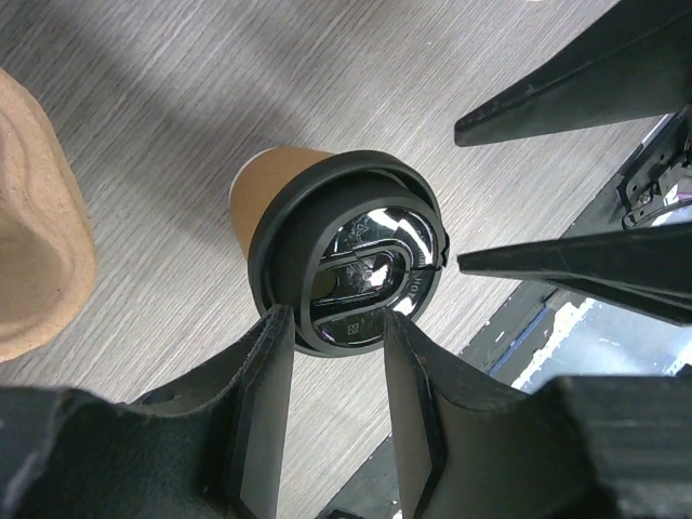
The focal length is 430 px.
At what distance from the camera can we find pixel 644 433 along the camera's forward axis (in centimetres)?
3.2

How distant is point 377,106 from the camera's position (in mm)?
253

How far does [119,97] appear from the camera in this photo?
0.19 m

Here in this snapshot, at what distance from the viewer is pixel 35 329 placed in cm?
14.8

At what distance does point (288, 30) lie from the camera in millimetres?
213

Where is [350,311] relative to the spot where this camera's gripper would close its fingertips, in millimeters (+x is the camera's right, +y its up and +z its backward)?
(5, -1, -15)

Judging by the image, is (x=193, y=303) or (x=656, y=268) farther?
(x=193, y=303)

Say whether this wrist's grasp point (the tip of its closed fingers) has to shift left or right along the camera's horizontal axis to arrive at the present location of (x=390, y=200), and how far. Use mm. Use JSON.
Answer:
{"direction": "right", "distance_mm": 19}

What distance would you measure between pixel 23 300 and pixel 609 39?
20.4 cm

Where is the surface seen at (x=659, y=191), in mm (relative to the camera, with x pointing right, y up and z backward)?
(313, 70, -421)

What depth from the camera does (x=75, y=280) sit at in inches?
5.88

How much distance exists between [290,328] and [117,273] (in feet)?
0.45

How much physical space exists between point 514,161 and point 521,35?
0.09 meters

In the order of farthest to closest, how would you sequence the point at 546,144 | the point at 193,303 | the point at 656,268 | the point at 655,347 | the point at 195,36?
the point at 655,347 > the point at 546,144 > the point at 193,303 > the point at 195,36 > the point at 656,268

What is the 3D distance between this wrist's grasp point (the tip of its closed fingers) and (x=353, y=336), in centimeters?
2.8

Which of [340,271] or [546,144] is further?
[546,144]

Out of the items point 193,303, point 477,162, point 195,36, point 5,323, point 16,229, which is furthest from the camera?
point 477,162

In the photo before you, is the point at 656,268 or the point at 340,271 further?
the point at 340,271

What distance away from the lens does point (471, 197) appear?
320mm

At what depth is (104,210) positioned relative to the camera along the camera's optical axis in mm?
207

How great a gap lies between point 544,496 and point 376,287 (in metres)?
0.13

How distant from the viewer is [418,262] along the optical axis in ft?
0.56

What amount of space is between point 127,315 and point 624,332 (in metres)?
0.57

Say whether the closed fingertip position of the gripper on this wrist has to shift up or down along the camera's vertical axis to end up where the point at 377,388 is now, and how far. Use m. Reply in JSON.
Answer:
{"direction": "down", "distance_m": 0.090}

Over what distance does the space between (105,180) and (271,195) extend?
0.09 metres

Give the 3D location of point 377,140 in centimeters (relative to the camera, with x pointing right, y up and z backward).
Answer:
(1.9, 7.5, -26.2)

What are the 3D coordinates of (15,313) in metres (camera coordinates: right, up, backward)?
(-0.117, -0.018, -0.148)
